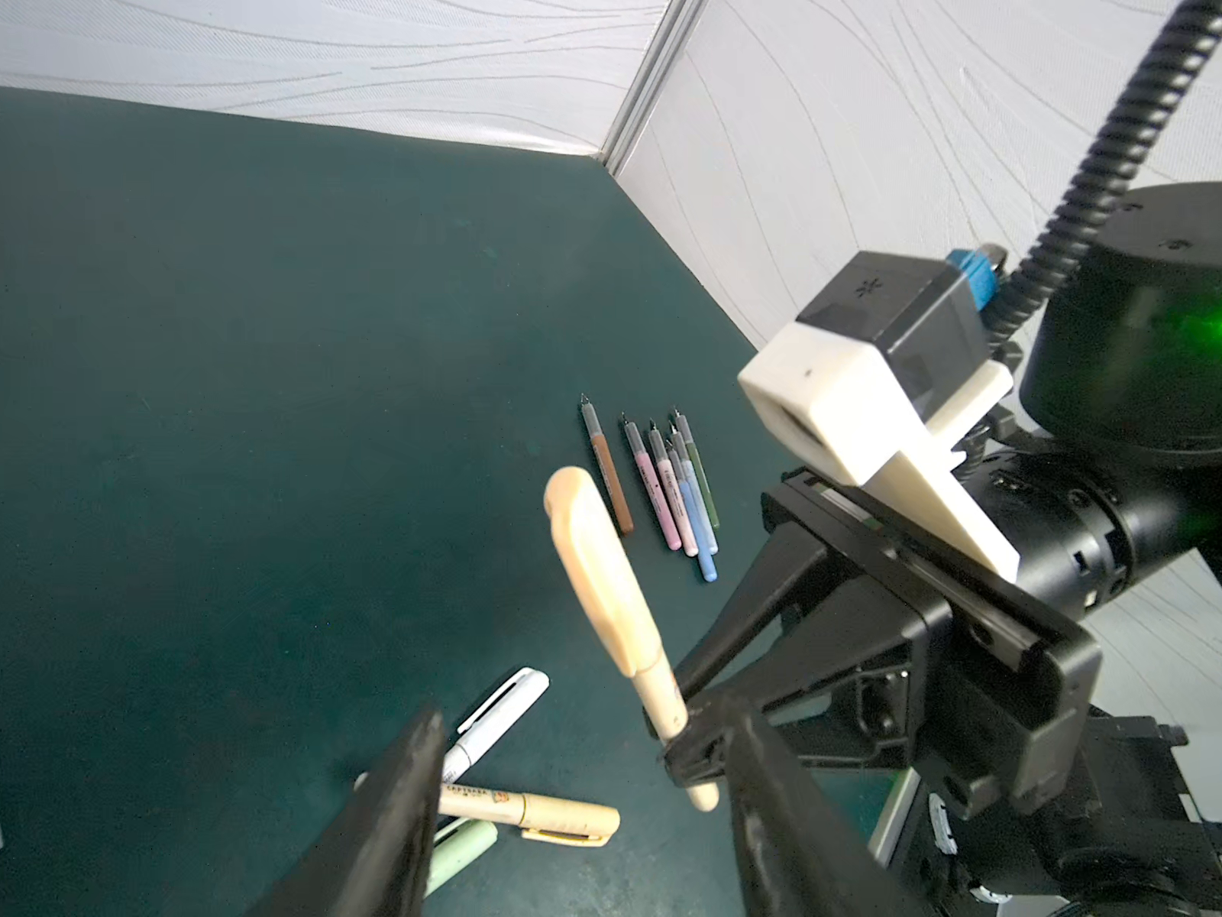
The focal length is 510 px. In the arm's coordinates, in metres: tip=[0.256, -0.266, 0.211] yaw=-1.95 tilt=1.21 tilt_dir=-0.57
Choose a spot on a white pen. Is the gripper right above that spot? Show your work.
White pen: at (501, 713)
Spot straight below the gripper: (377, 840)
Gap right in the picture ≈ 0.049 m
Gap up in the picture ≈ 0.052 m
Picture right, in the arm's axes = (cos(yaw), sin(yaw)) = (cos(-1.95), sin(-1.95)) = (-0.370, -0.929)
Picture up, in the arm's axes = (-sin(yaw), cos(yaw)) = (0.929, -0.370)
Move = gap right * picture right + gap up * picture up = 0.049 * (-0.370, -0.929) + 0.052 * (0.929, -0.370) = (0.030, -0.065) m
Target = tip + move = (0.256, -0.266) + (0.030, -0.065) = (0.286, -0.331) m
Distance to move = sqrt(0.030^2 + (-0.065)^2) = 0.072 m
Lined up (within 0.02 m)? 0.072 >= 0.02, so no
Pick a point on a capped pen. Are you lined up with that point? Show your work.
Capped pen: at (599, 579)
Spot straight below the gripper: (377, 840)
Gap right in the picture ≈ 0.002 m
Gap up in the picture ≈ 0.027 m
Picture right, in the arm's axes = (cos(yaw), sin(yaw)) = (cos(-1.95), sin(-1.95)) = (-0.370, -0.929)
Picture up, in the arm's axes = (-sin(yaw), cos(yaw)) = (0.929, -0.370)
Move = gap right * picture right + gap up * picture up = 0.002 * (-0.370, -0.929) + 0.027 * (0.929, -0.370) = (0.024, -0.012) m
Target = tip + move = (0.256, -0.266) + (0.024, -0.012) = (0.280, -0.278) m
Distance to move = sqrt(0.024^2 + (-0.012)^2) = 0.027 m
Lined up (within 0.02 m)? 0.027 >= 0.02, so no
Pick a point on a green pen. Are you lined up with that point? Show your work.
Green pen: at (461, 850)
Spot straight below the gripper: (377, 840)
Gap right in the picture ≈ 0.036 m
Gap up in the picture ≈ -0.004 m
Picture right, in the arm's axes = (cos(yaw), sin(yaw)) = (cos(-1.95), sin(-1.95)) = (-0.370, -0.929)
Picture up, in the arm's axes = (-sin(yaw), cos(yaw)) = (0.929, -0.370)
Move = gap right * picture right + gap up * picture up = 0.036 * (-0.370, -0.929) + (-0.004) * (0.929, -0.370) = (-0.017, -0.032) m
Target = tip + move = (0.256, -0.266) + (-0.017, -0.032) = (0.239, -0.298) m
Distance to move = sqrt((-0.017)^2 + (-0.032)^2) = 0.036 m
Lined up (within 0.02 m)? 0.036 >= 0.02, so no
